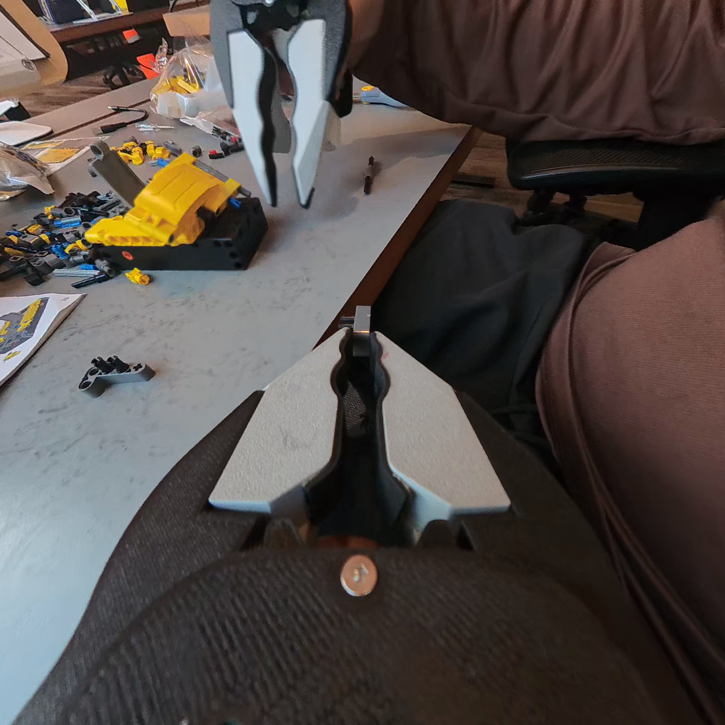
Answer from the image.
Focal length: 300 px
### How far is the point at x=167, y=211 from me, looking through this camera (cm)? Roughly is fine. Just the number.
18

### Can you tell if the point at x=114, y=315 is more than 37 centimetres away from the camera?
no

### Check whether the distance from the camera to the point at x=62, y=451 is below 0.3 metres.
yes

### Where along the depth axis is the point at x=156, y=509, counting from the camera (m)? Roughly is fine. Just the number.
0.06

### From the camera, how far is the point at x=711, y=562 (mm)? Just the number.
117

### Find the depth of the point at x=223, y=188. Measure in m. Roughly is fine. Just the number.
0.21

